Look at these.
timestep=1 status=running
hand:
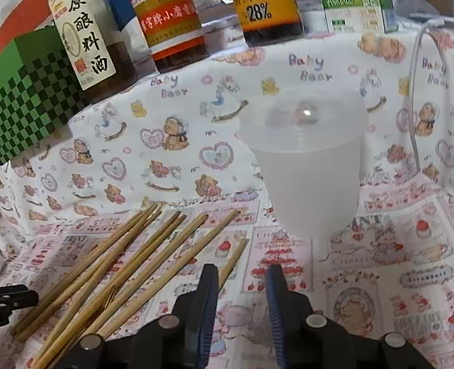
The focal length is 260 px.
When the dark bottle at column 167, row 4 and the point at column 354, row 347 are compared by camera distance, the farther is the dark bottle at column 167, row 4.
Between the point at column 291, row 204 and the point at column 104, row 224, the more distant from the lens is the point at column 104, row 224.
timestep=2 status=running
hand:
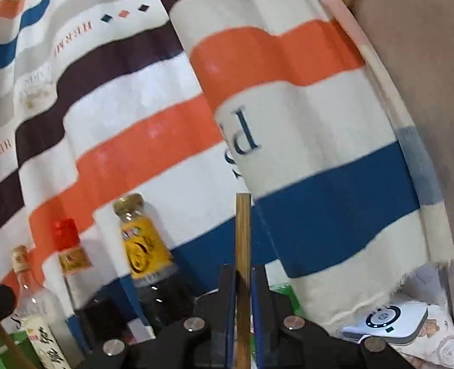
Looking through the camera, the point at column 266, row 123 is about 183 millimetres away.
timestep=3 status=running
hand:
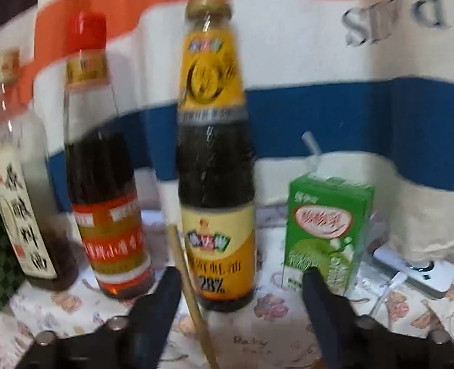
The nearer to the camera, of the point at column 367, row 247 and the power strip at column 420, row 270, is the power strip at column 420, row 270.
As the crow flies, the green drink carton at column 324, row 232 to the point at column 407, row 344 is 138 millimetres.
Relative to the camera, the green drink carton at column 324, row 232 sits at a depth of 194 millimetres.
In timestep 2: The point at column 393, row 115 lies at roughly 186 millimetres from the camera.
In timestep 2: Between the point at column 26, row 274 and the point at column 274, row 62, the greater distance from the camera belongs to the point at column 26, row 274.
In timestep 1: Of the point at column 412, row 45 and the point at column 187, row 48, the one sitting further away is the point at column 187, row 48.
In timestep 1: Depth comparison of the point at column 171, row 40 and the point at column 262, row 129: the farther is the point at column 171, row 40.
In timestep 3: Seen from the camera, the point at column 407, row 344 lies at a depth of 58 millimetres.
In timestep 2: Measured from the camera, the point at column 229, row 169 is 285 millimetres away.
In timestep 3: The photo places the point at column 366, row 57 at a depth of 179 millimetres.
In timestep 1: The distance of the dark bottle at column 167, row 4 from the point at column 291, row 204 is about 226 millimetres.
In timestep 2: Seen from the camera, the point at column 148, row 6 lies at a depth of 305 millimetres.
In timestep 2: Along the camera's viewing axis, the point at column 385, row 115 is 200 millimetres out.
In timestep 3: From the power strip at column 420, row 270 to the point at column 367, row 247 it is 70 millimetres.
